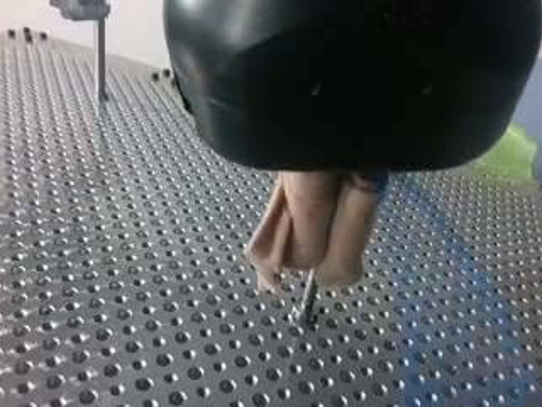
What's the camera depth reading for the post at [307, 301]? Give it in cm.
It's 33.5 centimeters away.
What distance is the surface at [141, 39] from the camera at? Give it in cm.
119.6 centimeters.
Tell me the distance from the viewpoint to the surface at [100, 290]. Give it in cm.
Somewhere near 33.6 centimeters.
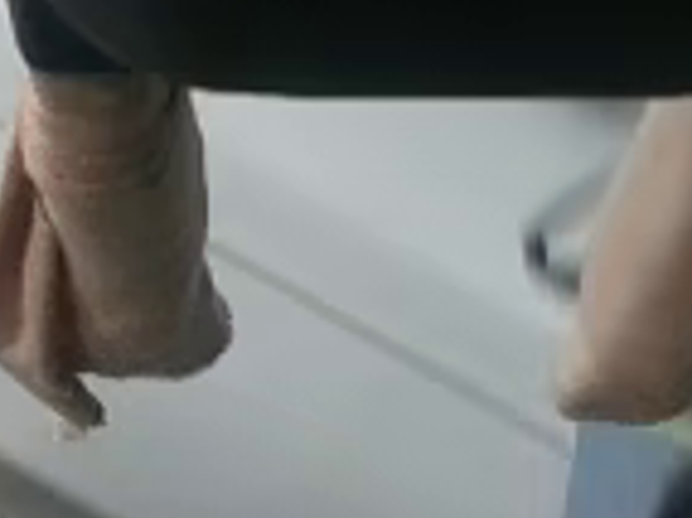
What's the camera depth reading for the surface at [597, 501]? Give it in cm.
It's 110.2 centimeters away.
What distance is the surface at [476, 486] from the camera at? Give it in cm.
122.1 centimeters.
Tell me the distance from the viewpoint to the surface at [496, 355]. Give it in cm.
Somewhere near 128.0 centimeters.
